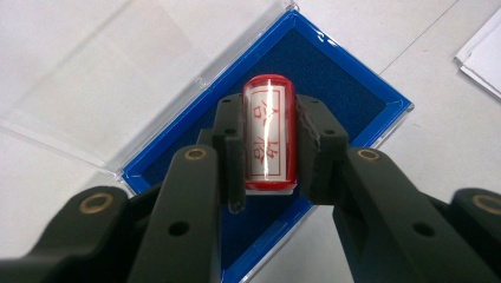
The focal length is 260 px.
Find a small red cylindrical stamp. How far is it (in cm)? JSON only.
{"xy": [268, 90], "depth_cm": 10.5}
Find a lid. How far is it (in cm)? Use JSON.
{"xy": [109, 66], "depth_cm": 16.7}
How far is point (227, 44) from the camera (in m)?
0.161
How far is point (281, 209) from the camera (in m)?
0.125
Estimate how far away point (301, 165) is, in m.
0.100
